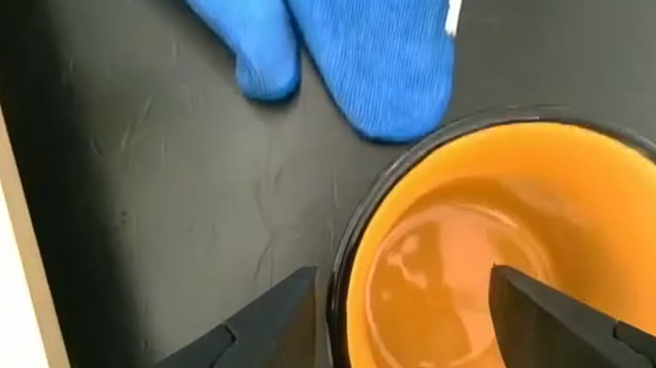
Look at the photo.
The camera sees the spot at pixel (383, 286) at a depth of 0.17m.
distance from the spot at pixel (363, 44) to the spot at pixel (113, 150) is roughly 0.13m
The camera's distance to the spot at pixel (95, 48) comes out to 0.22m.
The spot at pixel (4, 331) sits 0.15m from the camera.
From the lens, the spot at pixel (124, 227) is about 0.21m away.
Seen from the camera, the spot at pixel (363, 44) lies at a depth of 0.21m.
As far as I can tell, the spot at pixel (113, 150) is 0.21m from the camera.
